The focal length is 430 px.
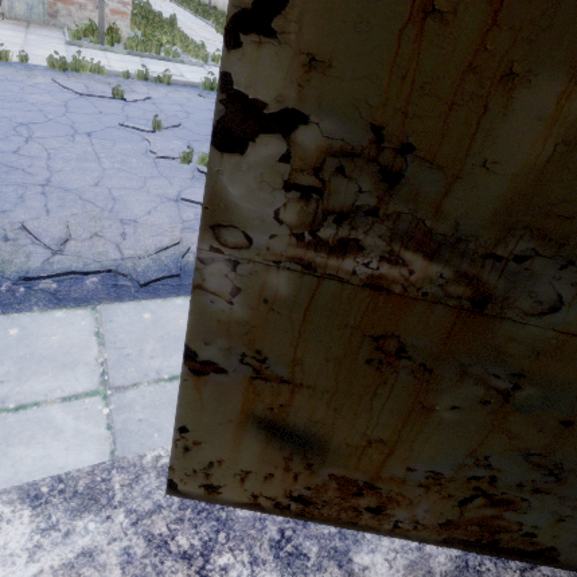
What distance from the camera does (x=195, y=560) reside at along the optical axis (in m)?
2.47

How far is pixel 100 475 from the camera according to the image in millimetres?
2871

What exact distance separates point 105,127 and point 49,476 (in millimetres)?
6544

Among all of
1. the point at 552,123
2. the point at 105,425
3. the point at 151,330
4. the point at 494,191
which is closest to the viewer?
the point at 552,123

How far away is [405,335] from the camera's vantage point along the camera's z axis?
5.53 feet

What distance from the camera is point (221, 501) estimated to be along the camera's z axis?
2.43m

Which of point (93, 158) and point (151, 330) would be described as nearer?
point (151, 330)

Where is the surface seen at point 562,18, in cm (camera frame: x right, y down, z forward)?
(73, -72, 102)

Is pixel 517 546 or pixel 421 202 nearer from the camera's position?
pixel 421 202

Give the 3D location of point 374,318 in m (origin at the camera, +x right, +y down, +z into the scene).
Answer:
(0.33, 0.11, 1.65)

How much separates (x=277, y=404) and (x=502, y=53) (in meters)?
1.58

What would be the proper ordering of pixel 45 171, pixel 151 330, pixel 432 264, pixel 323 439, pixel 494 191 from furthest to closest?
pixel 45 171 → pixel 151 330 → pixel 323 439 → pixel 432 264 → pixel 494 191

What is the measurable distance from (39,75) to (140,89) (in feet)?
6.74

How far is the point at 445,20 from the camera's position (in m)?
1.06

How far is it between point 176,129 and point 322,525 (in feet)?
25.0

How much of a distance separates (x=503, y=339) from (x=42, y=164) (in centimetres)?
635

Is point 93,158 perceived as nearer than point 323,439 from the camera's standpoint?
No

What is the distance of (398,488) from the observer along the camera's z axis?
7.34 ft

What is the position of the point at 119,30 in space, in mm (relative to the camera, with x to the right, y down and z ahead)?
(-5991, -9186, 14671)

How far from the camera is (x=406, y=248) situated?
1.47m

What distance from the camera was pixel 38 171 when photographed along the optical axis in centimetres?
582

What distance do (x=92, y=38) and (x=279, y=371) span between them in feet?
53.3

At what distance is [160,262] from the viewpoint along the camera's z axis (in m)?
4.67
